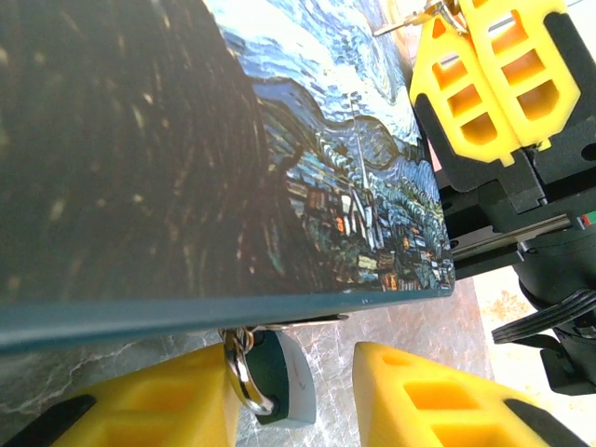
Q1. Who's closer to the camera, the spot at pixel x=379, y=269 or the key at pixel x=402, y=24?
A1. spot at pixel x=379, y=269

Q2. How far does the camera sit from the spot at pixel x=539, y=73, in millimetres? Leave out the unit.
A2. 111

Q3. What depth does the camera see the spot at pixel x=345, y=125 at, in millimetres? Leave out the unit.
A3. 82

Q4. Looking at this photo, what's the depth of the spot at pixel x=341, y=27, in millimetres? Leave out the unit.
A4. 93

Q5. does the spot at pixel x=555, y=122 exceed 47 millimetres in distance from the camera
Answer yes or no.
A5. Yes.

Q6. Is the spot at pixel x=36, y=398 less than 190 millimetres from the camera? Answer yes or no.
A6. Yes.

